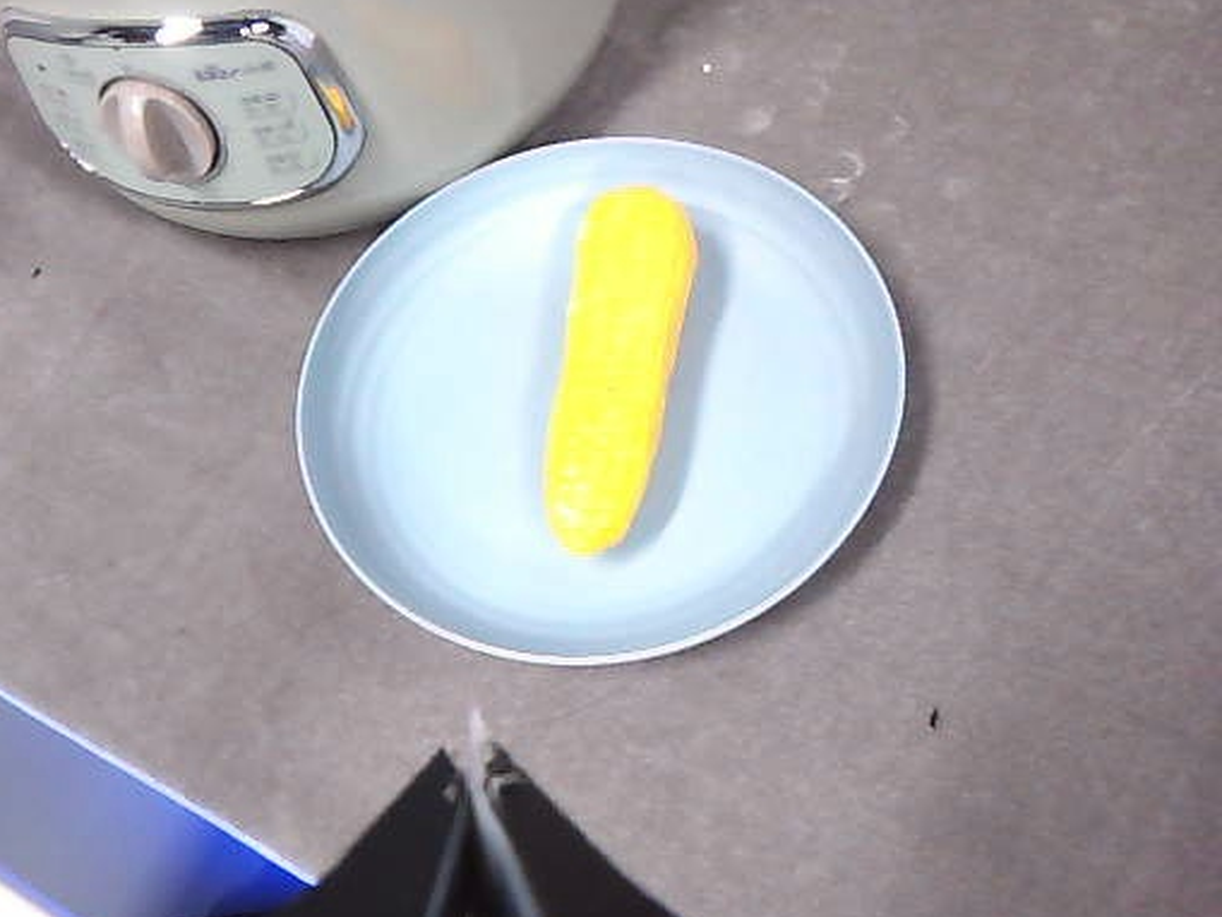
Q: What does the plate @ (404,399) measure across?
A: ~19.9 centimeters
